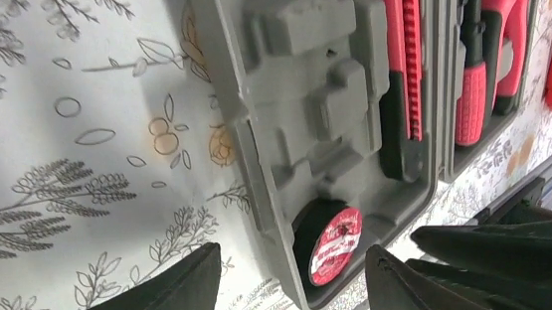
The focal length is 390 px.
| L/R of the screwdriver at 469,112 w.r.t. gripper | right |
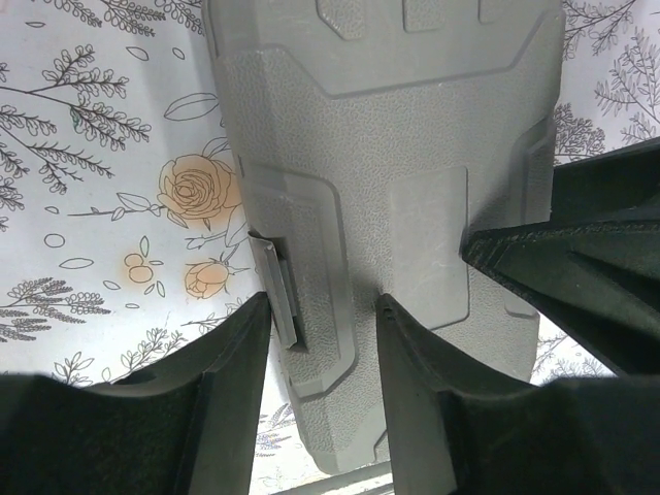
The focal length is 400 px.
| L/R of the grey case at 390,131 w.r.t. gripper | right |
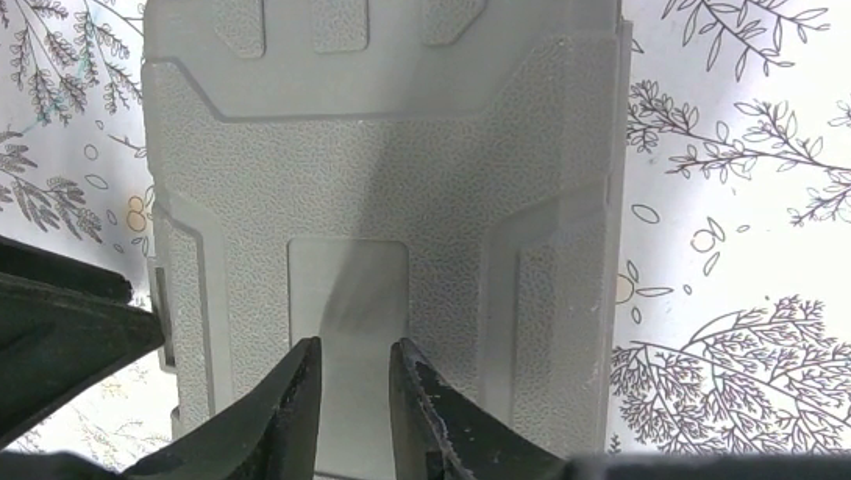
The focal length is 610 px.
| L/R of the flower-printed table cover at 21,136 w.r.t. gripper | left |
